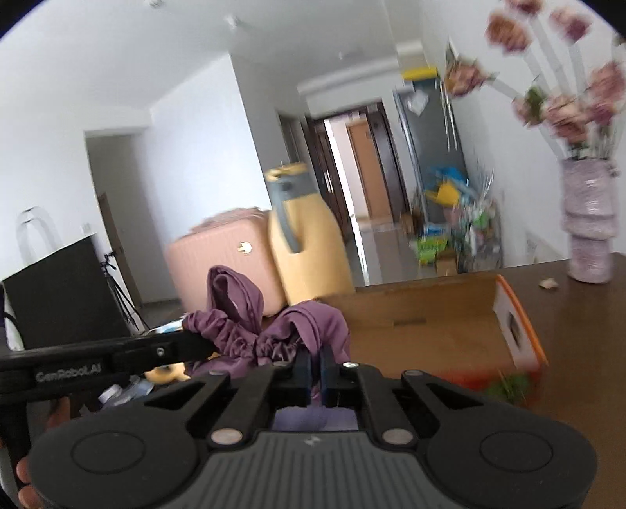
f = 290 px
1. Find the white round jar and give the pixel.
I can't find the white round jar in this picture.
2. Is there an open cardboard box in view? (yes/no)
yes
